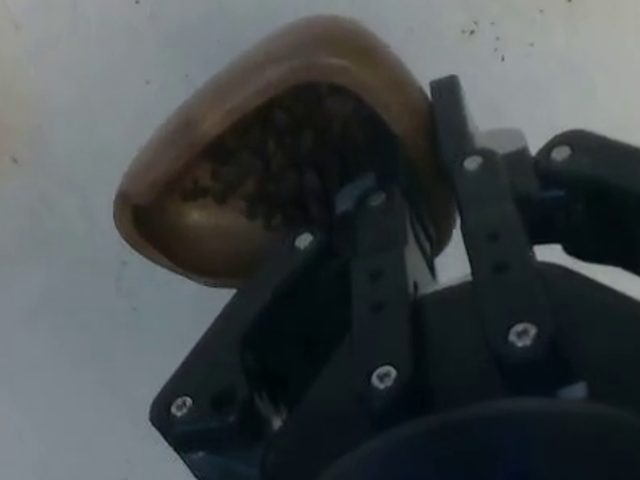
Could you estimate how far the surface at (348,13) is from the camera in cm?
Answer: 41.0cm
Compared to the surface at (230,18), how much farther from the lens is the surface at (76,475) in cm?
Answer: 19.8cm
Find out if the surface at (555,5) is farther than 20cm from the camera
Answer: Yes
Work out how far the surface at (110,254) is from the camera's viewpoint. I need it in cm.
Answer: 49.5cm
What's the depth of the surface at (619,10) in this frame in cm?
Answer: 40.7cm
